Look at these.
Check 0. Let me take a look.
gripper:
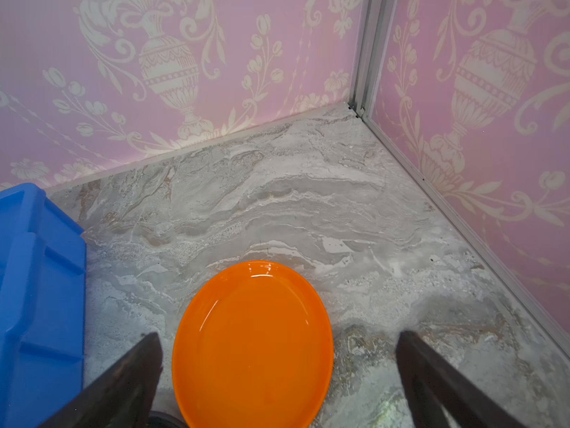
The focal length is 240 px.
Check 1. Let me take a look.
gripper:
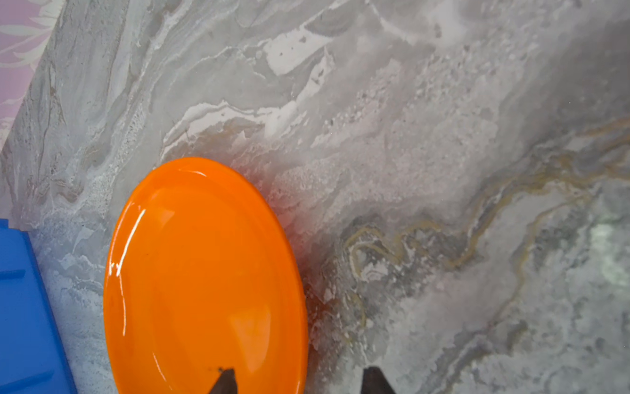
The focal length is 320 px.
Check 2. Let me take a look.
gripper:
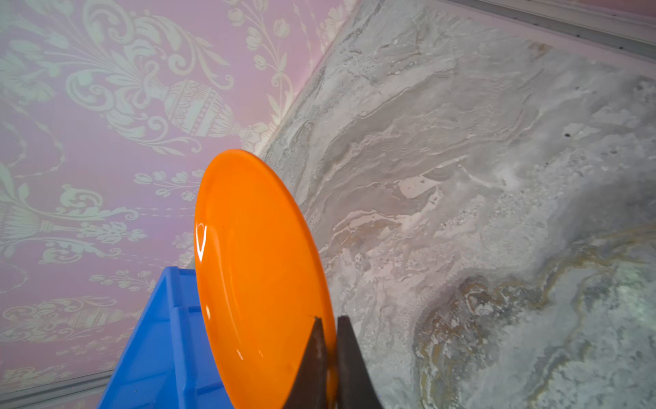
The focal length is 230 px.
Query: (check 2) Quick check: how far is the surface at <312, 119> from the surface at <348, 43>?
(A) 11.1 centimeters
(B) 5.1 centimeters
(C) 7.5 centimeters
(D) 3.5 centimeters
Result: A
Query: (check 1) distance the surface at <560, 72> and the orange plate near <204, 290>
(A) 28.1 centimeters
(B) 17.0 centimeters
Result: B
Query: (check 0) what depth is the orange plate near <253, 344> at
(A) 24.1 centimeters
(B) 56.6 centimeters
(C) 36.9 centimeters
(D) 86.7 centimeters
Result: A
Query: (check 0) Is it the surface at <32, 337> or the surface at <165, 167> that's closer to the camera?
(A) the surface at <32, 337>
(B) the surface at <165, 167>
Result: A
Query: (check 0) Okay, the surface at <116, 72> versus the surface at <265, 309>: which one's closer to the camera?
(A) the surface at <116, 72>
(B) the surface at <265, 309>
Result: B
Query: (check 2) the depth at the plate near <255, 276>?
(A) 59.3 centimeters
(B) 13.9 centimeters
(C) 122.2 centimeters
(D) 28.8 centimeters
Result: B
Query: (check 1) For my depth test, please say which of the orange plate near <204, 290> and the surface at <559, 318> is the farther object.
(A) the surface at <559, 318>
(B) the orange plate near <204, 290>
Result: B
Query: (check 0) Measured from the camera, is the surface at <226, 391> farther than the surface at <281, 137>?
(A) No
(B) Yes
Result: A
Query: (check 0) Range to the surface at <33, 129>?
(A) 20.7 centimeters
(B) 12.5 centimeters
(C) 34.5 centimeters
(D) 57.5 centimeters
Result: C
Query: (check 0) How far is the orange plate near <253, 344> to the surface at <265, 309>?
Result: 3.3 centimeters
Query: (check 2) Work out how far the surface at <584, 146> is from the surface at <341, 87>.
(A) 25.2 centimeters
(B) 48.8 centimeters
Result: A
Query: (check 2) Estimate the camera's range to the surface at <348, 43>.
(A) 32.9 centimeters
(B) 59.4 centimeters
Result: A
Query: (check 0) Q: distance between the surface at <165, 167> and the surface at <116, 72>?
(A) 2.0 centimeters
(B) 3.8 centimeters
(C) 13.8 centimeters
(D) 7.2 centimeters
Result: C
